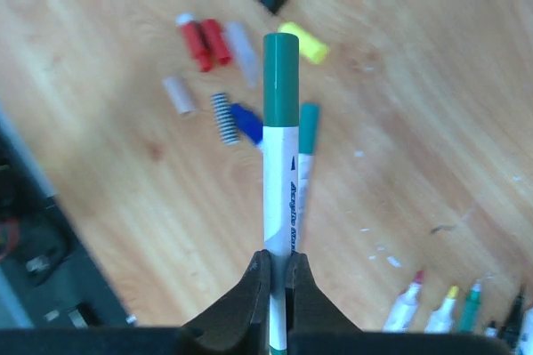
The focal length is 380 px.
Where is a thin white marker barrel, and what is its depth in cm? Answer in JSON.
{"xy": [279, 190], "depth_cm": 13.8}
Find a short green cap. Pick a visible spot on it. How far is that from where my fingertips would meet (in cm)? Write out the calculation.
Where the fingertips would meet: at (283, 261), depth ≈ 14.9 cm
Short green cap: at (279, 67), depth ≈ 12.6 cm
Ahead = object depth - fingertip depth = 12.6 - 14.9 = -2.3 cm
Right of the fingertips ≈ 0.0 cm
Down from the fingertips ≈ -6.7 cm
Total distance = sqrt(ahead^2 + right^2 + down^2) = sqrt((-2.3)^2 + 0.0^2 + (-6.7)^2) = 7.1 cm
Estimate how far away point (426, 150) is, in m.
0.22
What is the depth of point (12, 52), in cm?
34.7
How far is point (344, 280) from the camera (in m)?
0.25
